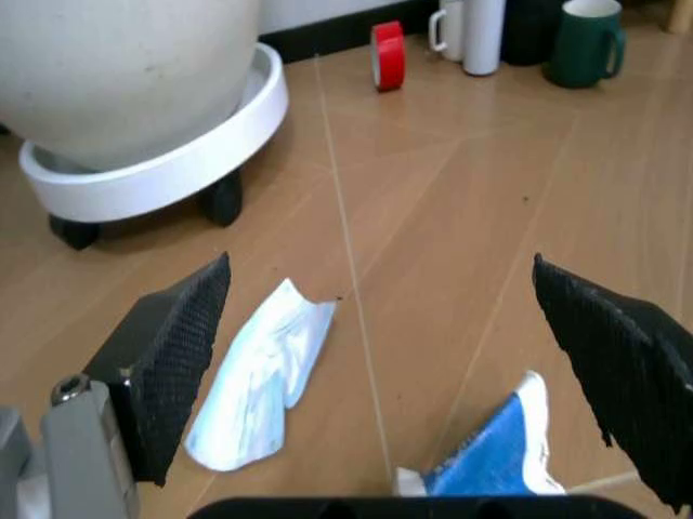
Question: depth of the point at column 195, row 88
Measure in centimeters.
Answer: The camera is 42.5 cm from the point at column 195, row 88.

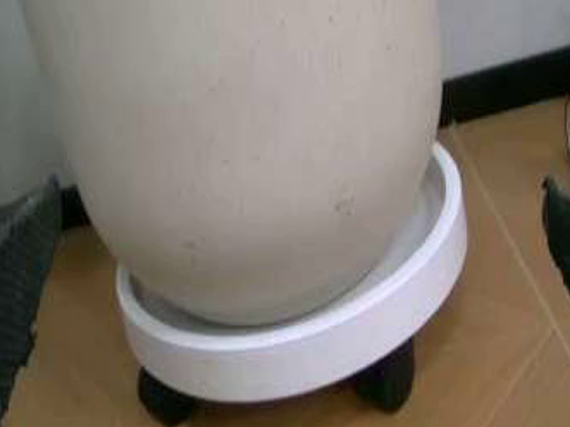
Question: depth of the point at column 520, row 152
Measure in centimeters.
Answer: The camera is 84.2 cm from the point at column 520, row 152.

